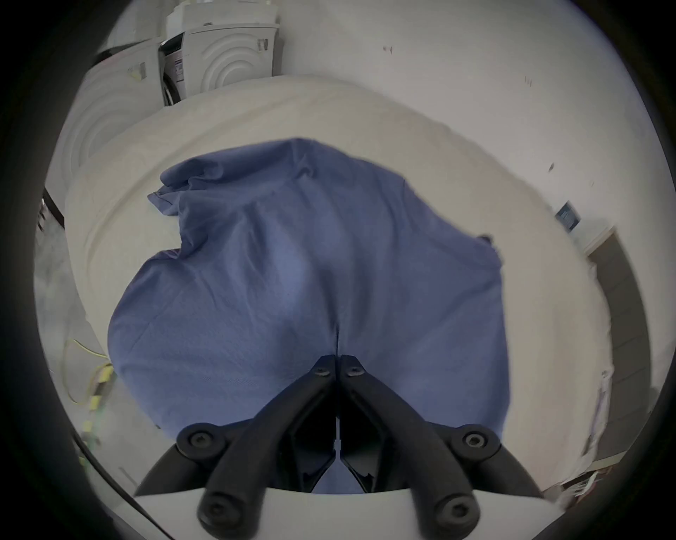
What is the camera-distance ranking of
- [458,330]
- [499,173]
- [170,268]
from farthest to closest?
1. [499,173]
2. [458,330]
3. [170,268]

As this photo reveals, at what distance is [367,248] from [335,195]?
2.84 inches

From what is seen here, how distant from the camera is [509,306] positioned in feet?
0.767

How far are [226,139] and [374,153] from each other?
269 mm

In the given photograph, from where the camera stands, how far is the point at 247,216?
0.175m

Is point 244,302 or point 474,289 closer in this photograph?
point 244,302

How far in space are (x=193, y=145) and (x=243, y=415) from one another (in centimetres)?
39.7

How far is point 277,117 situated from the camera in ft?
1.098

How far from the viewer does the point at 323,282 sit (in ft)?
0.534

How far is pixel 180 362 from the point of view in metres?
0.120

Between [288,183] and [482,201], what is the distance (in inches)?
16.42

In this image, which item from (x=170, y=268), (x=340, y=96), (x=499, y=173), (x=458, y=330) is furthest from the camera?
(x=499, y=173)

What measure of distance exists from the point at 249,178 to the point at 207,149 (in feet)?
0.510

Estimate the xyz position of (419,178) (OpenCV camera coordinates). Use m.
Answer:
(0.146, -0.169, 0.319)

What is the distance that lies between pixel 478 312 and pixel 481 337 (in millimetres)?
29

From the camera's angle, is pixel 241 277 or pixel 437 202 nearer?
pixel 241 277

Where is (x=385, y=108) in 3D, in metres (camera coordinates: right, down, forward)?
(0.186, -0.644, 0.605)

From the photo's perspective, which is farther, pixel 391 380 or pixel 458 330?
pixel 458 330

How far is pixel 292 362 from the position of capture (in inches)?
5.39

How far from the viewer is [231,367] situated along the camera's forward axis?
0.128 m

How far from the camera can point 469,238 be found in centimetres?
23.4

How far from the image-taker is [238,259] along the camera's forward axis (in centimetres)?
15.8

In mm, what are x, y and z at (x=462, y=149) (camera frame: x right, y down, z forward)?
(478, -467, 581)
